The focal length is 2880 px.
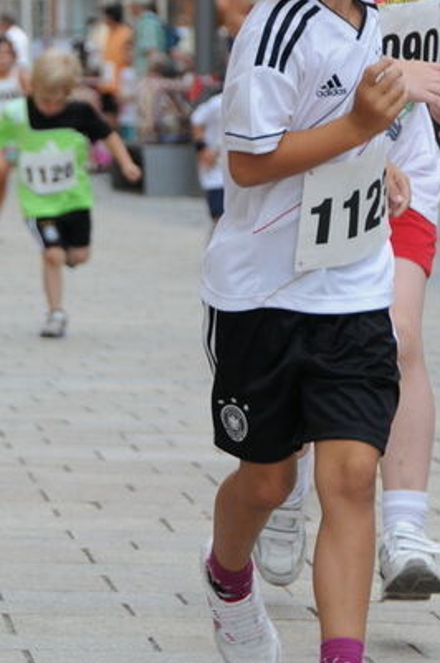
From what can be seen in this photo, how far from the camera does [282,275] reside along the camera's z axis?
5.06m

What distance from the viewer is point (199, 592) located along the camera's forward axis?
6.46 m

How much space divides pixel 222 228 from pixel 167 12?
36950mm

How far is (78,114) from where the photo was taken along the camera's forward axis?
13.7 metres

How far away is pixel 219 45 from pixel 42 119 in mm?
13798

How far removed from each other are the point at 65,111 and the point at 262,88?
347 inches

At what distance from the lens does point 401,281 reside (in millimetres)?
6354

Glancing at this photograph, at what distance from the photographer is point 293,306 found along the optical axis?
504 centimetres

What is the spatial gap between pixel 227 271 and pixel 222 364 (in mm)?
165

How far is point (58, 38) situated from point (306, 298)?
3731 cm

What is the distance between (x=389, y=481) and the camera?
615 centimetres

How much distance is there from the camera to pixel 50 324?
42.1 feet

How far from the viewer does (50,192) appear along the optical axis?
534 inches

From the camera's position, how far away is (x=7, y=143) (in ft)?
45.8

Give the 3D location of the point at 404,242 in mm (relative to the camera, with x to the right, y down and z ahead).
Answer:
(411, -199, 6417)

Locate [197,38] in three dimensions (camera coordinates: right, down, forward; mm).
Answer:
(-192, -2498, 24556)

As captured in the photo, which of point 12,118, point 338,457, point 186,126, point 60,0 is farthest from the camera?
point 60,0

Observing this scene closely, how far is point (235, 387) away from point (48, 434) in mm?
4321

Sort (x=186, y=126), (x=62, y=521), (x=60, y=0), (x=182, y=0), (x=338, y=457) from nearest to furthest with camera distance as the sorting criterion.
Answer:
(x=338, y=457), (x=62, y=521), (x=186, y=126), (x=182, y=0), (x=60, y=0)

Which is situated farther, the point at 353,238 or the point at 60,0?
the point at 60,0

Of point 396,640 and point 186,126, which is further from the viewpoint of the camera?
point 186,126

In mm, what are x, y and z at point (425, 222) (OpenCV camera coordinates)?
(462, -245, 6457)

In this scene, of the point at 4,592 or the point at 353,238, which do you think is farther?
the point at 4,592
